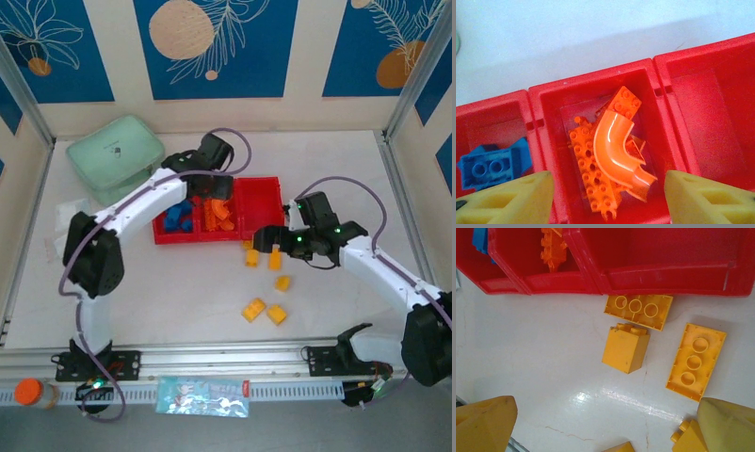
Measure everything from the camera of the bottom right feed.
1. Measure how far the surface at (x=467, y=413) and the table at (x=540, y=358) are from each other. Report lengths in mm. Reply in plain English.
Taking depth into account, the surface at (x=467, y=413) and the table at (x=540, y=358) are 224 mm apart.
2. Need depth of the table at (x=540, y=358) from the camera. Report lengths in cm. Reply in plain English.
Seen from the camera, the table at (x=540, y=358) lies at a depth of 29.0 cm.
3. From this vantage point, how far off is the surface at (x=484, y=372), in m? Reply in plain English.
The estimated depth of the surface at (x=484, y=372) from the camera is 0.400 m.
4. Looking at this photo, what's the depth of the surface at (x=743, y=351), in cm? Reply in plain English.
In this image, the depth of the surface at (x=743, y=351) is roughly 14.8 cm.
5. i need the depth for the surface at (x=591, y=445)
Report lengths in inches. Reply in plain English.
From the viewpoint of this photo, the surface at (x=591, y=445) is 9.6 in away.
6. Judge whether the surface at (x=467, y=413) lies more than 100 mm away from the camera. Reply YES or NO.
NO
